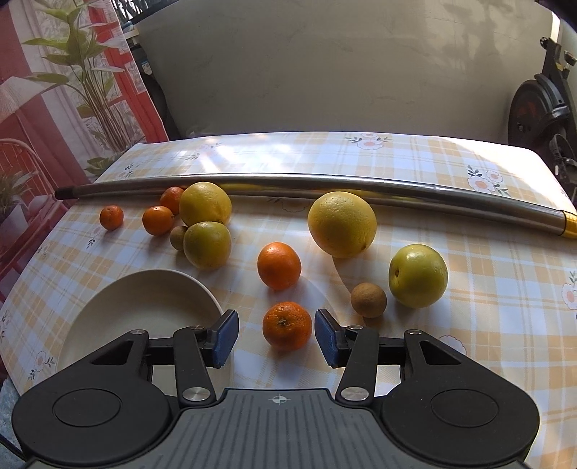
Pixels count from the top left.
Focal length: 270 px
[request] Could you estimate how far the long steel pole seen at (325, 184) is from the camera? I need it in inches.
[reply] That's 10.8 inches.
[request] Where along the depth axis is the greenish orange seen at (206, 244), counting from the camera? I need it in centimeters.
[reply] About 23.6 centimeters.
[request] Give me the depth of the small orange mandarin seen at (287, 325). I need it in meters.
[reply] It's roughly 0.175 meters from the lens.
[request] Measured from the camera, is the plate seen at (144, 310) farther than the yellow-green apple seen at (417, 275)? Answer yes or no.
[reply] Yes
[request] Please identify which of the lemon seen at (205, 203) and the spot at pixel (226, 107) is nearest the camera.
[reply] It's the lemon seen at (205, 203).
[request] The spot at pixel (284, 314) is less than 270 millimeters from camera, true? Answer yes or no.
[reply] Yes
